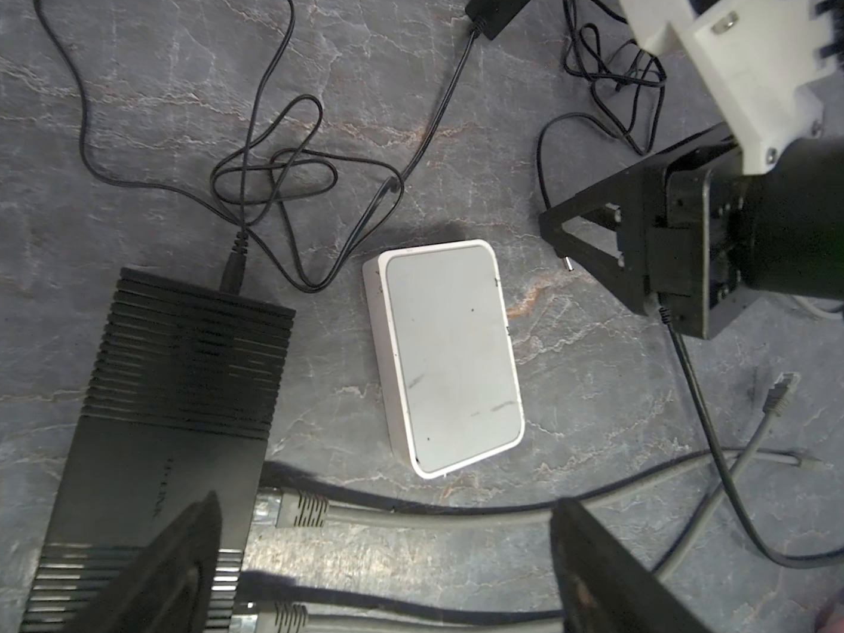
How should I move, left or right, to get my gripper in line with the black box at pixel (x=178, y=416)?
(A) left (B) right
(A)
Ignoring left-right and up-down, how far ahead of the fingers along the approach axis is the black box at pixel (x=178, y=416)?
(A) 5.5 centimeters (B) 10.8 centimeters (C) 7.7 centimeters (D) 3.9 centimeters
(A)
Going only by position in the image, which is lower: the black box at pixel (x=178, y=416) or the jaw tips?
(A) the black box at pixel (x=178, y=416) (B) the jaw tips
(B)
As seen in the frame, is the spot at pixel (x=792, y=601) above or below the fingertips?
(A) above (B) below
(B)
